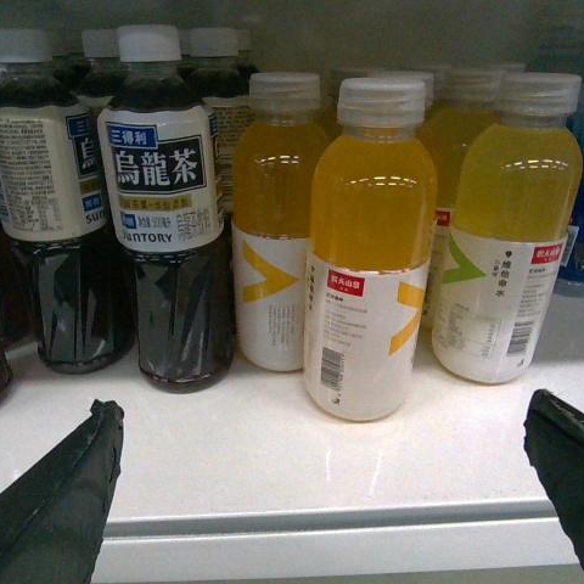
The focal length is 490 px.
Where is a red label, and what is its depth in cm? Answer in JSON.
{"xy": [341, 282], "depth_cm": 24.4}
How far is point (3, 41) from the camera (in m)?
0.245
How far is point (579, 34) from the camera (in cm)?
44.1
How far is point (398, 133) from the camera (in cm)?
22.5
